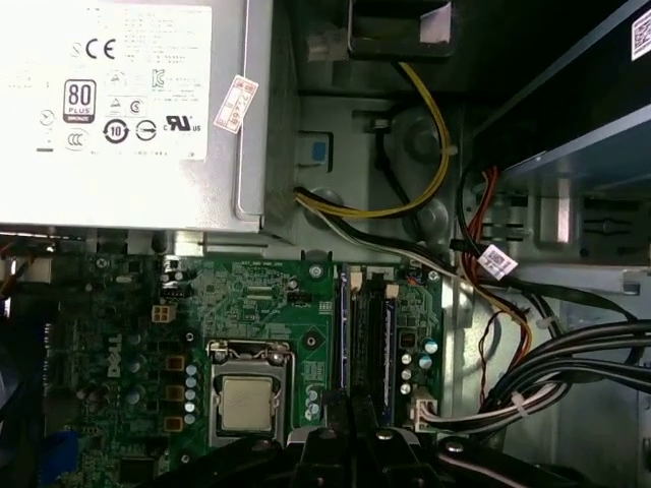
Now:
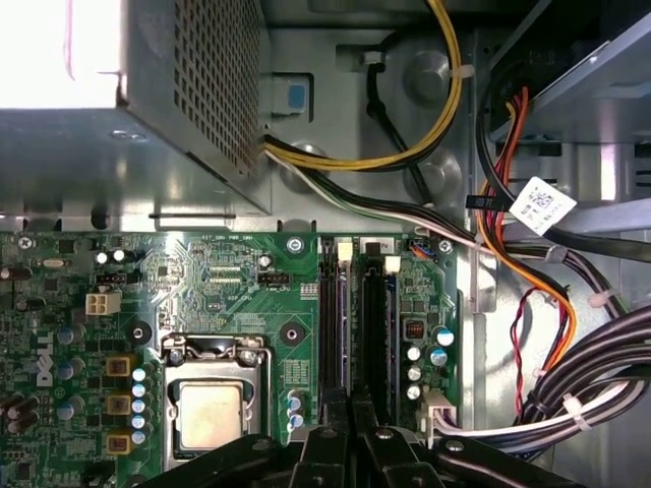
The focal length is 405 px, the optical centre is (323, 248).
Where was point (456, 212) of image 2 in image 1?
[443, 248]
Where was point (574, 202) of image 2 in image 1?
[517, 263]
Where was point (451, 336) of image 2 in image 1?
[435, 345]
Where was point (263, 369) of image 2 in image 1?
[289, 368]
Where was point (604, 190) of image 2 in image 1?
[560, 233]
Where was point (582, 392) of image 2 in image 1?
[526, 390]
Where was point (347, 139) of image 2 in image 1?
[358, 187]
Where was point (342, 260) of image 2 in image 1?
[354, 286]
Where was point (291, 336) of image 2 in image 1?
[310, 342]
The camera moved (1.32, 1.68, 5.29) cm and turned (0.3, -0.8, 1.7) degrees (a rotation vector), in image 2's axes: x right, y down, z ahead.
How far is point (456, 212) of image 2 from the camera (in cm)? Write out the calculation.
In image 1: (443, 248)
Lens distortion: small
Corrected for the turn = (443, 248) rotated by (-0.3, 0.8, -1.7) degrees = (449, 246)
Parallax in y = 246 - 212 = 34 px
Pixels from centre = 246 - 248 = -2 px
Depth = (focal length * move down - pixels from centre * move ahead) / parallax = (405 * 1.68 - (-2) * 5.29) / 34 = (680.4 - (-10.58)) / 34 = 690.98 / 34 = 20.3 cm
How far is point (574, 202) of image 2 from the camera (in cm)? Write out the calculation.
In image 1: (517, 263)
Lens distortion: small
Corrected for the turn = (517, 263) rotated by (-0.3, 0.8, -1.7) degrees = (524, 259)
Parallax in y = 259 - 202 = 57 px
Pixels from centre = 259 - 248 = 11 px
Depth = (focal length * move down - pixels from centre * move ahead) / parallax = (405 * 1.68 - 11 * 5.29) / 57 = (680.4 - 58.19) / 57 = 622.21 / 57 = 10.9 cm
